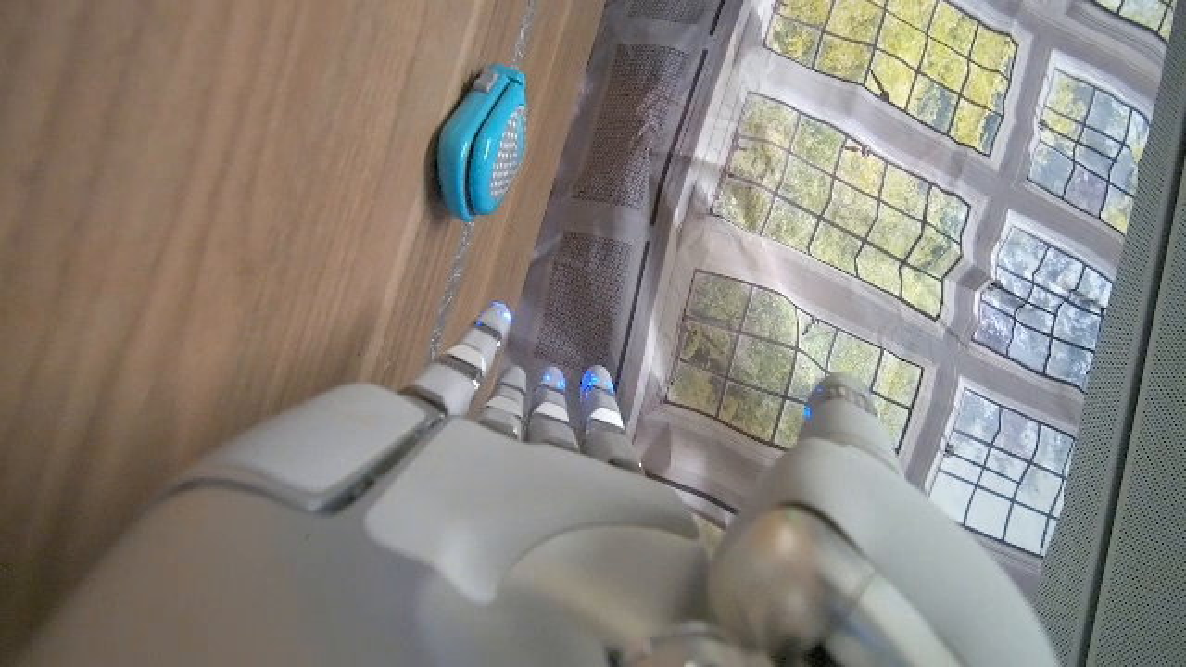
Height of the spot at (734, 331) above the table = 26.8cm
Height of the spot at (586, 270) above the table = 7.5cm
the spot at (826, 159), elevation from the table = 33.2cm
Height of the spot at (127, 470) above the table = 0.0cm
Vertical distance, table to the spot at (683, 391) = 23.8cm
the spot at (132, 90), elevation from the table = 0.0cm
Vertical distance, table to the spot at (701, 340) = 23.8cm
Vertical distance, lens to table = 10.7cm
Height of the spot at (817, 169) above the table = 32.2cm
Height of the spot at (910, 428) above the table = 54.0cm
